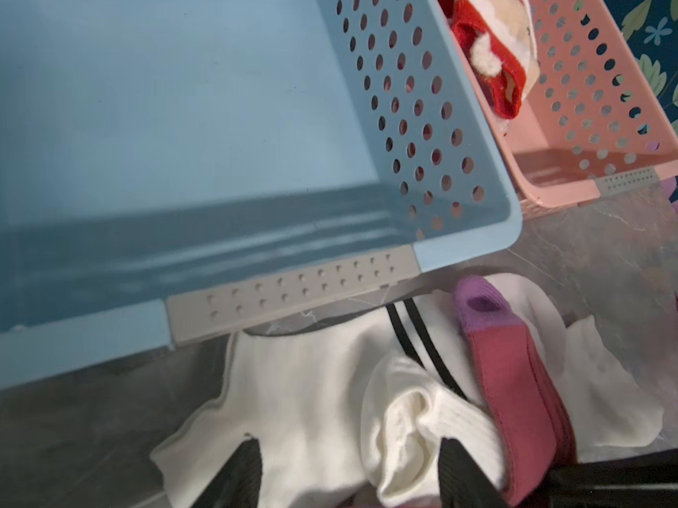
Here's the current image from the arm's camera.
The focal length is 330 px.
Suppose you drive the end effector forward by 60 cm. Would you still come up short of the pink basket at (590, 141)?
Answer:
No
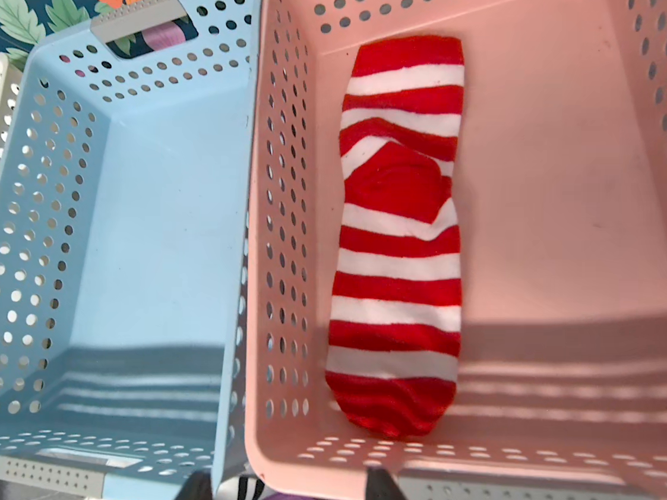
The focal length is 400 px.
Suppose you drive the end effector forward by 8.1 cm. Would you still come up short of the red-and-white striped sock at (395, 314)?
Answer:
Yes
